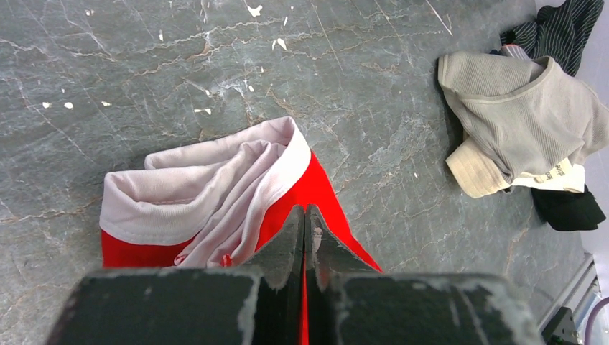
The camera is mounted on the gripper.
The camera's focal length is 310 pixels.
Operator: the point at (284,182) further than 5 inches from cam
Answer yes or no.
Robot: yes
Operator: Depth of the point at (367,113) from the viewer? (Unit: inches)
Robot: 9.7
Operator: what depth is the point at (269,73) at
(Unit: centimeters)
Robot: 19.5
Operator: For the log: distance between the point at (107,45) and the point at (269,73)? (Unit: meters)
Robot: 0.087
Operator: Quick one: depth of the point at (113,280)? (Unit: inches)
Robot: 1.3
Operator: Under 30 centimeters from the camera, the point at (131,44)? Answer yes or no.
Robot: yes
